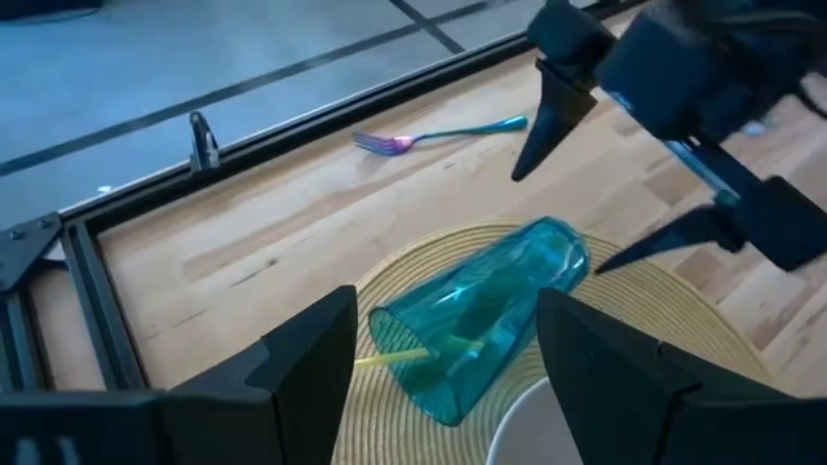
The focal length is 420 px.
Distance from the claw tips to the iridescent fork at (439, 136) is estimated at 15 inches.
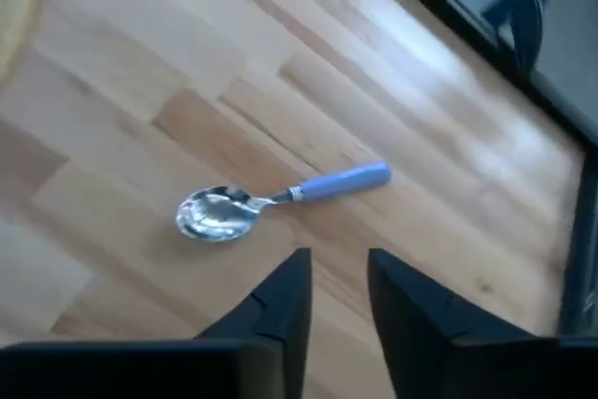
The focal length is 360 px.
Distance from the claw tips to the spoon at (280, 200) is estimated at 6 inches.
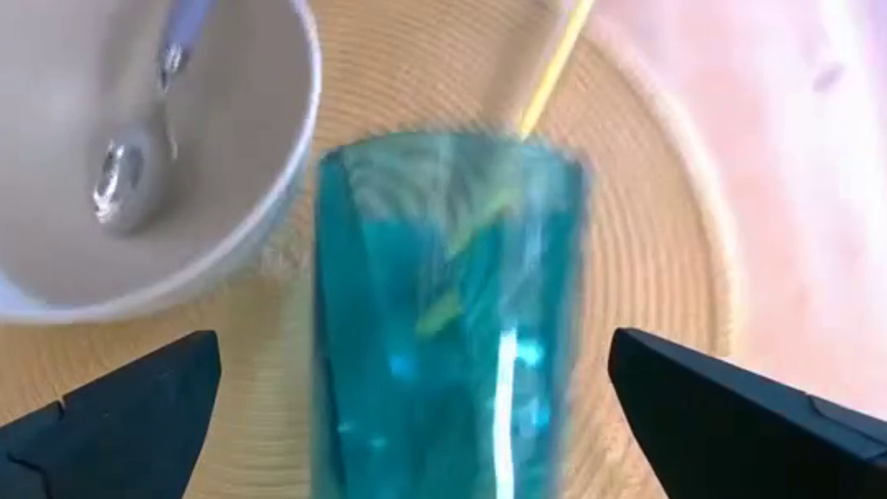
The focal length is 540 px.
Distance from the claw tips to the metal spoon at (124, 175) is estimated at 7 inches.
